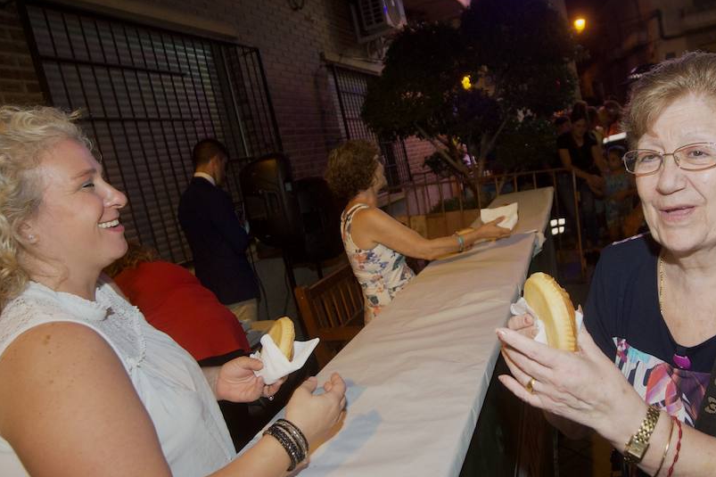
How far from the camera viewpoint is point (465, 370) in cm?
182

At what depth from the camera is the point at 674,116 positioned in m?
1.37

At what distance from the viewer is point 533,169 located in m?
8.06

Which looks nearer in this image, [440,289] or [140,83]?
[440,289]

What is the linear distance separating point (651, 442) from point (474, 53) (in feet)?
19.7

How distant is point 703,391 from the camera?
4.20ft

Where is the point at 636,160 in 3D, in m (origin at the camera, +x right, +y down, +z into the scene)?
(0.85, -0.24, 1.50)

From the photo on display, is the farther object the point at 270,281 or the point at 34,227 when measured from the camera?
the point at 270,281

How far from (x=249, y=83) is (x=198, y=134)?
115 cm

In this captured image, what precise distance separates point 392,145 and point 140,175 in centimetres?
720

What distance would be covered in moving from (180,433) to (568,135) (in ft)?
25.3

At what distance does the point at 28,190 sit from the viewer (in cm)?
156

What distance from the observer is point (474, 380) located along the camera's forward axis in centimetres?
173

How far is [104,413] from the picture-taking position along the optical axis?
1205 mm

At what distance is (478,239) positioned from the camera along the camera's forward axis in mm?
3662

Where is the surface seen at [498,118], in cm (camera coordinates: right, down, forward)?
(192, -161, 686)

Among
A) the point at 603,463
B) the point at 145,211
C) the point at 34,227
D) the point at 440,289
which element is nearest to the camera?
the point at 34,227

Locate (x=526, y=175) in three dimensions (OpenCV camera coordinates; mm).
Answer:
(2566, -951, 7630)

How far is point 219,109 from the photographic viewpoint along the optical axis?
7.27 m

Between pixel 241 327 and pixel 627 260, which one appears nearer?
pixel 627 260

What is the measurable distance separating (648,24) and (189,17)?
38459 millimetres

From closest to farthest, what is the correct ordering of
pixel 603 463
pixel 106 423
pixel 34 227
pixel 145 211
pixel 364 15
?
pixel 106 423 → pixel 34 227 → pixel 603 463 → pixel 145 211 → pixel 364 15

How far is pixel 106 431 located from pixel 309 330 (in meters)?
2.60
